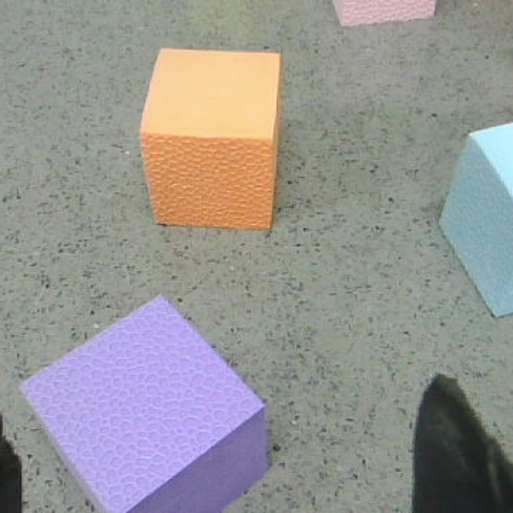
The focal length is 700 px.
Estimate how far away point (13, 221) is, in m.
0.358
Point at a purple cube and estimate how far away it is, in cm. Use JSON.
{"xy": [147, 422], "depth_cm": 22.6}
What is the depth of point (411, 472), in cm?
27.5
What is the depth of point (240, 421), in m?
0.225
